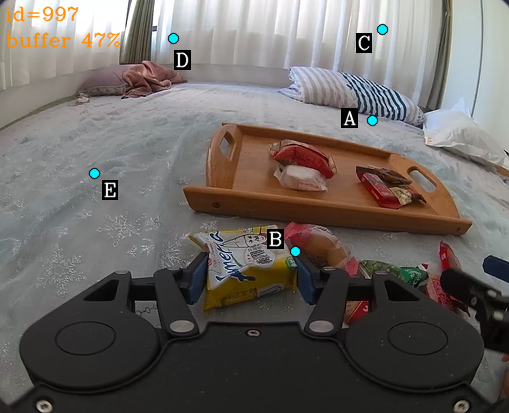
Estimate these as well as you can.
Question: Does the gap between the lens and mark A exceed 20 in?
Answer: Yes

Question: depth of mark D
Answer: Maybe 52.1 in.

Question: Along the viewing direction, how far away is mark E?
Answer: Approximately 9.7 in.

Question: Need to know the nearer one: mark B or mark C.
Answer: The closer one is mark B.

